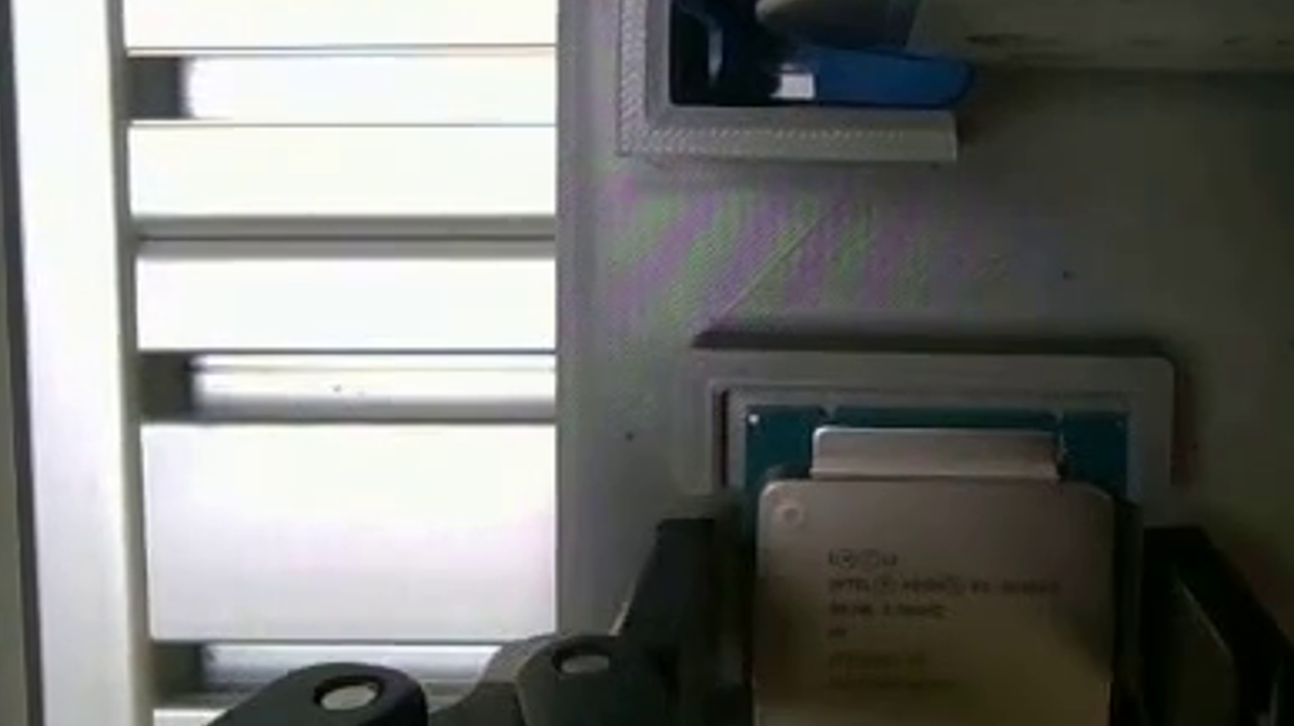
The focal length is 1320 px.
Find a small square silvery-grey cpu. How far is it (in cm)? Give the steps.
Pixel: (931, 607)
Opposite edges: (753, 627), (1111, 633)
Apparent size = √((1111 - 753)² + (633 - 627)²) = 358 px
Actual size ≈ 4.1 cm
Depth = focal length × actual size / apparent size = 1320 × 4.1 / 358 = 15.1 cm
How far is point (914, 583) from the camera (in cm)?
15.1
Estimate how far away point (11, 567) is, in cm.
17.9
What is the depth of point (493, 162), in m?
0.17
